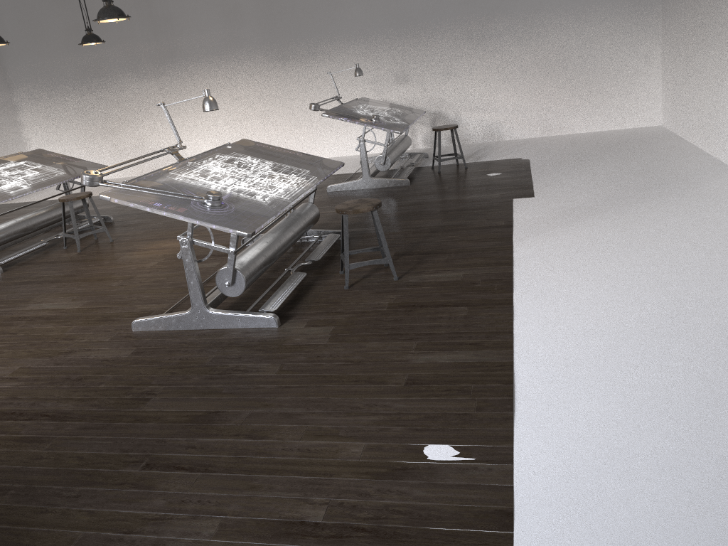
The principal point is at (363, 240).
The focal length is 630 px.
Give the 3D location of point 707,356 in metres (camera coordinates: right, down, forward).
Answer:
(1.51, 0.51, 2.77)

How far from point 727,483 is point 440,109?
7.84 m

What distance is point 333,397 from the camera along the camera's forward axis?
9.37ft

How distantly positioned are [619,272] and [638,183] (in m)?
2.37

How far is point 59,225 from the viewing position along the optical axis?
7112 mm

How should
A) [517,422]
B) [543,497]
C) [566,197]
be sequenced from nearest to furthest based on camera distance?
1. [543,497]
2. [517,422]
3. [566,197]

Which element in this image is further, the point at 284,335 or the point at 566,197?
the point at 566,197

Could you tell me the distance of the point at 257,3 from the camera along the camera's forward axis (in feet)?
31.2

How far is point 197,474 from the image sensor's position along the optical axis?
95.6 inches

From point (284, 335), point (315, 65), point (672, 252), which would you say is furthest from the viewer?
point (315, 65)

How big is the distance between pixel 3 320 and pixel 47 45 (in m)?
7.61

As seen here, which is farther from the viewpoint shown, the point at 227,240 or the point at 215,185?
the point at 227,240

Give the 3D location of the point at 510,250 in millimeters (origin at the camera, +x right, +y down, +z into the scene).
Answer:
(1046, 75, 4484)

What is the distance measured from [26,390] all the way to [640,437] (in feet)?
9.79

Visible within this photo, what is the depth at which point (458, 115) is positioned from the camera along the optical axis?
934cm

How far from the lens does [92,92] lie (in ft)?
34.6

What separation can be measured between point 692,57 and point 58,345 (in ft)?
22.8

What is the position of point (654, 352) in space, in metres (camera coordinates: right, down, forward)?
(1.32, 0.51, 2.86)

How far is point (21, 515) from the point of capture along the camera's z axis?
2.33 metres

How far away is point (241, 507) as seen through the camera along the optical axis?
7.26 feet

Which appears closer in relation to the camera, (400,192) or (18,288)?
(18,288)

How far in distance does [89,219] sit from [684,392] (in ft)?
18.9

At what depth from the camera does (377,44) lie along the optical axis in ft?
30.5
